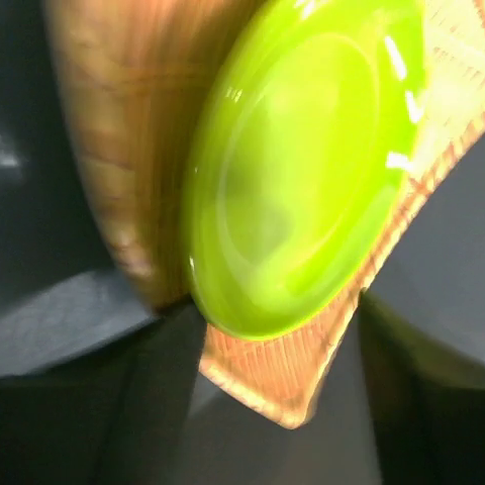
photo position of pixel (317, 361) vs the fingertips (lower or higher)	lower
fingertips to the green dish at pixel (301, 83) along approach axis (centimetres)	3.6
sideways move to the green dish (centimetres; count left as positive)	-0.7
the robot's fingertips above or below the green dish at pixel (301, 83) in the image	below
